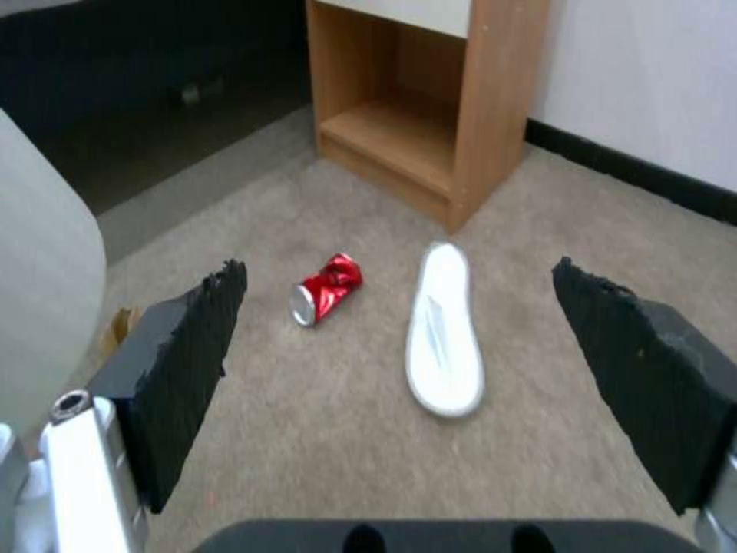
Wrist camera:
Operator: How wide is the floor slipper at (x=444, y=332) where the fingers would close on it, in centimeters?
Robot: About 10.1 centimeters
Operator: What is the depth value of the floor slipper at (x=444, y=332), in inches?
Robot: About 21.2 inches
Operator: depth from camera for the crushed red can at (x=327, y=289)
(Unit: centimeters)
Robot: About 60.0 centimeters
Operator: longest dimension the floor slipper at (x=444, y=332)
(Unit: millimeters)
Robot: About 243 millimeters
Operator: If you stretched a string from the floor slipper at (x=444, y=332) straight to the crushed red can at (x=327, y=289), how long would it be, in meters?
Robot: About 0.191 meters
